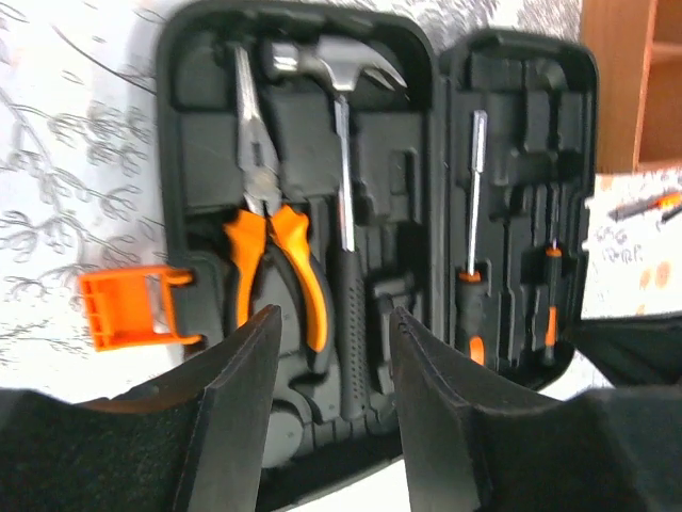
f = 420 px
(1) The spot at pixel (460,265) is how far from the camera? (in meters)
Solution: 0.266 m
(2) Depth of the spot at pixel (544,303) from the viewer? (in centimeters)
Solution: 31.2 cm
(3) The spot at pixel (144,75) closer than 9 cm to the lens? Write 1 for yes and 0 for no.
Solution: 0
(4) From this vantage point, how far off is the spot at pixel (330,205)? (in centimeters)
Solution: 21.0 cm
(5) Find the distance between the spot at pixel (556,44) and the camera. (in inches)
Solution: 10.4 in
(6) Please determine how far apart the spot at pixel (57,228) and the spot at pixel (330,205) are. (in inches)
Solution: 4.8 in
